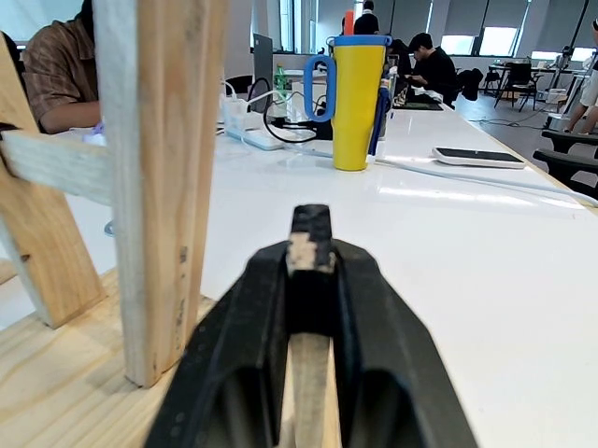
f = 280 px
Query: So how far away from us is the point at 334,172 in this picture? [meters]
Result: 0.48 m
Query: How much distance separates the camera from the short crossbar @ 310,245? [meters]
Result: 0.08 m
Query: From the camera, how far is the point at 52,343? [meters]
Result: 0.17 m
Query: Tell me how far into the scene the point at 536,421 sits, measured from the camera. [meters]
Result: 0.15 m
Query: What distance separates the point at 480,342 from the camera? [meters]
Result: 0.20 m
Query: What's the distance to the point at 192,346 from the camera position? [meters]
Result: 0.06 m
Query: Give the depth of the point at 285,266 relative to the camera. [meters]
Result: 0.08 m
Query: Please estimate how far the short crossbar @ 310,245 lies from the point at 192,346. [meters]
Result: 0.04 m
